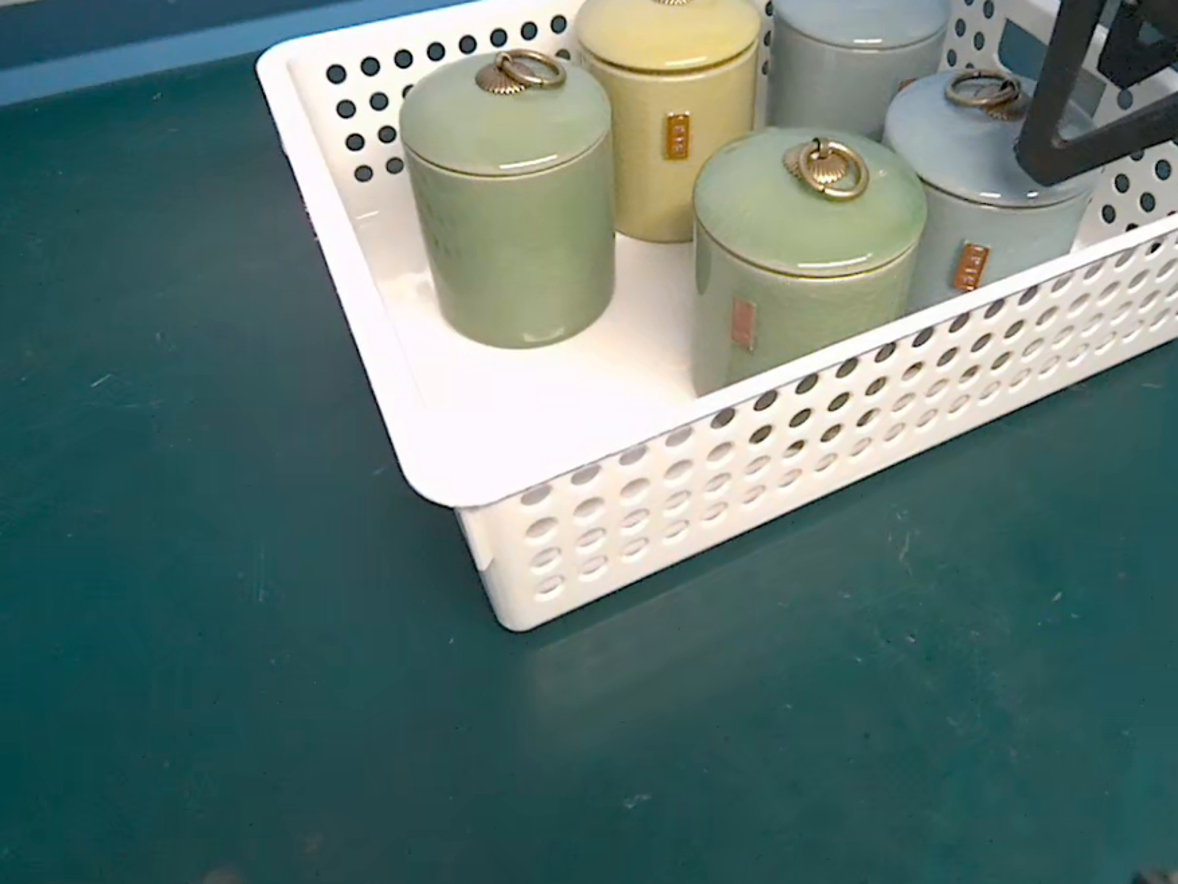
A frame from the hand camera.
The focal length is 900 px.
As seen in the frame, should the pale blue back canister at <858, 46> be carried up or down to reach the green back canister at <509, 221>?
Down
Someone wants to drag the green back canister at <509, 221> to the pale blue back canister at <858, 46>. Do they drag it right or left in the picture?
Right
To bring the yellow back canister at <670, 120> to the pale blue back canister at <858, 46>, is the motion to the right or to the left in the image?
Right
The gripper's maximum opening is 9.5cm. Is the green back canister at <509, 221> narrow enough to go between the fingers? Reply YES or NO.
YES
